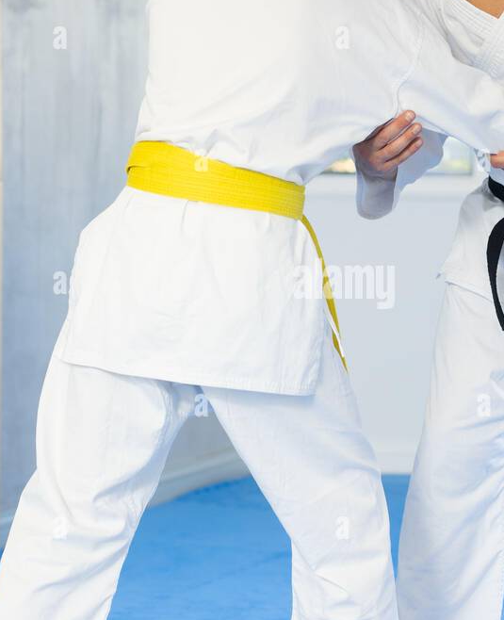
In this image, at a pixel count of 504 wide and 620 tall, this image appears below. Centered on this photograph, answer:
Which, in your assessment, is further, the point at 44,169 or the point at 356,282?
the point at 356,282

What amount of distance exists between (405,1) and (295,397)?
572mm

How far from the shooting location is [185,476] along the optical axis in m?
4.54

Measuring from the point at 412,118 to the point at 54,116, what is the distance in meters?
2.14

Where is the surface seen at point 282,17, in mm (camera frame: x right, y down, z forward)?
(39, -379, 1926)

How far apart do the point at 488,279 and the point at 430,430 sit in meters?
0.26

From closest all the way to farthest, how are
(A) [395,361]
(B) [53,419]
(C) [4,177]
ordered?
1. (B) [53,419]
2. (C) [4,177]
3. (A) [395,361]

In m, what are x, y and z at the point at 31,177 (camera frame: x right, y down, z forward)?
(-0.58, -0.35, 3.98)

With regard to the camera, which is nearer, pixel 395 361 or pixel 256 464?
pixel 256 464

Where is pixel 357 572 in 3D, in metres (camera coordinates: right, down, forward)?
(0.15, 0.37, 2.09)

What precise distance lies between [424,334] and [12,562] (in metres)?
3.04

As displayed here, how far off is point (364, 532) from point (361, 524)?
0.01m

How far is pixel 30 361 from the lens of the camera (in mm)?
4055

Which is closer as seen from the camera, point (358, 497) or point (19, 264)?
point (358, 497)

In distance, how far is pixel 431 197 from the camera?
15.9 ft

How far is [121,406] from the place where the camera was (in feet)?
6.60

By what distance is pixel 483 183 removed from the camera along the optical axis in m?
2.52

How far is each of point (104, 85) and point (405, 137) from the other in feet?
7.44

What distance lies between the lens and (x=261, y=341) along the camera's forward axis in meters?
1.97

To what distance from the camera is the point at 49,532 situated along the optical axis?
6.54ft

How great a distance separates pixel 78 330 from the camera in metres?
2.02

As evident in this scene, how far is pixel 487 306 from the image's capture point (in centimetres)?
238

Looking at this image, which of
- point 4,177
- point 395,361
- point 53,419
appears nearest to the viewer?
point 53,419
